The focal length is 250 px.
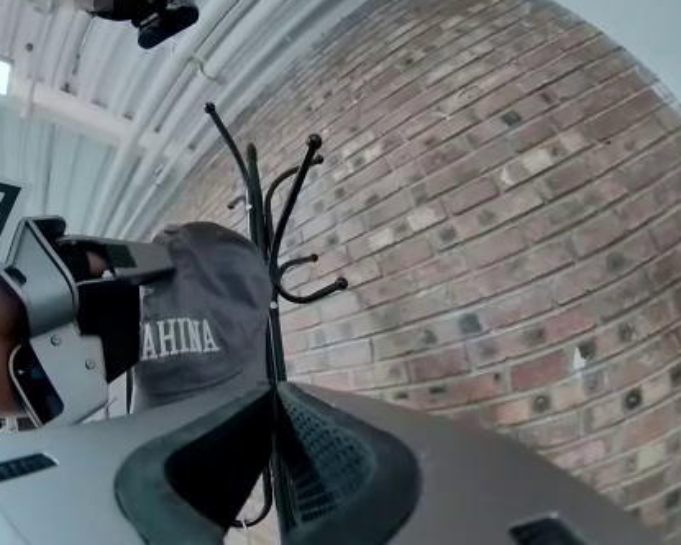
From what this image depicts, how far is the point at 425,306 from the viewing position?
0.512 metres

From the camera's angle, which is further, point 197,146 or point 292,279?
point 197,146

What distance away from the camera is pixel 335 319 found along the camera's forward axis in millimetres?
610

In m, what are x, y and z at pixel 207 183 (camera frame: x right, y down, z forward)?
(-0.695, -0.485, 1.140)

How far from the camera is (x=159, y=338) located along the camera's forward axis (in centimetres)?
14.4

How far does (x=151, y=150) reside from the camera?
1.068m

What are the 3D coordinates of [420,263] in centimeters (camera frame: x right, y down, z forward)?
(17.0, -1.8, 53.4)

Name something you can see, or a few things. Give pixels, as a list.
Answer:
- cap (191, 306)

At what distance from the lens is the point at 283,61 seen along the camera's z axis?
37.96 inches

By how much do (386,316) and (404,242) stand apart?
6.51 inches

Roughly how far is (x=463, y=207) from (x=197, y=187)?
1.315 metres

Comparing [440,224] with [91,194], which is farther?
[91,194]

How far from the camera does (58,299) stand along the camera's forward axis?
0.069 m

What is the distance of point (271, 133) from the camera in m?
0.905

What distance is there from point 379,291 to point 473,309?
195 mm

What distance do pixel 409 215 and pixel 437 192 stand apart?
0.079m

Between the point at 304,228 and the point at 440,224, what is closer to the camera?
the point at 440,224

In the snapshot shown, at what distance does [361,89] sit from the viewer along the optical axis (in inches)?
27.56
